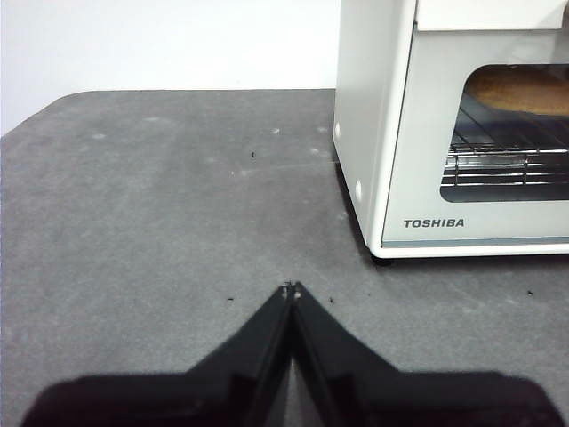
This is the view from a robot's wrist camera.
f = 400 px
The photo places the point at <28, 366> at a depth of 241 mm.
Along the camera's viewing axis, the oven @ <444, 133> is 234 mm out.
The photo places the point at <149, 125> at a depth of 561 mm.
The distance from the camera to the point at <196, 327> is 266 mm.
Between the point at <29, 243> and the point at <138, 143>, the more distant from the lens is the point at <138, 143>.
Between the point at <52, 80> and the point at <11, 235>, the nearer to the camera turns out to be the point at <11, 235>.
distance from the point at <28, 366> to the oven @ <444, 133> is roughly 282 mm
